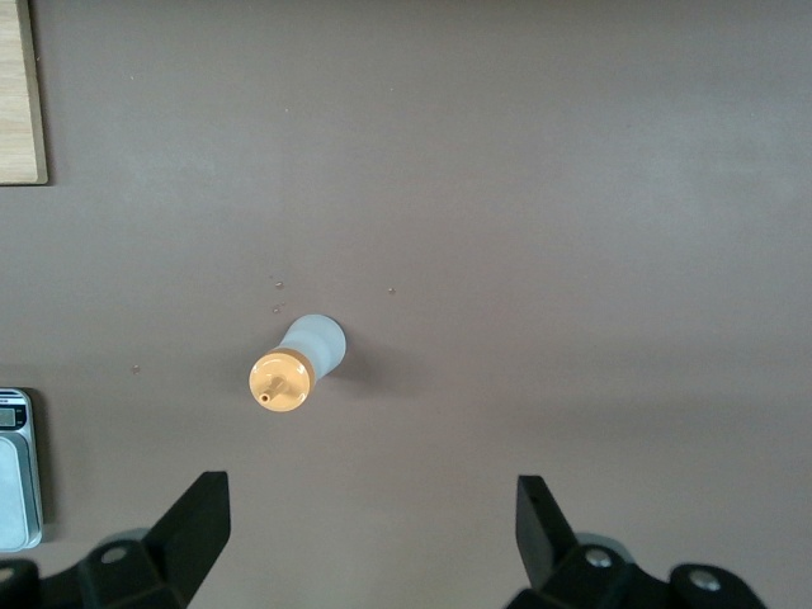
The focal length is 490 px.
How far are the pincers' tips from the bottle located at (311, 349)?
A. 50.3 centimetres B. 31.9 centimetres
Answer: B. 31.9 centimetres
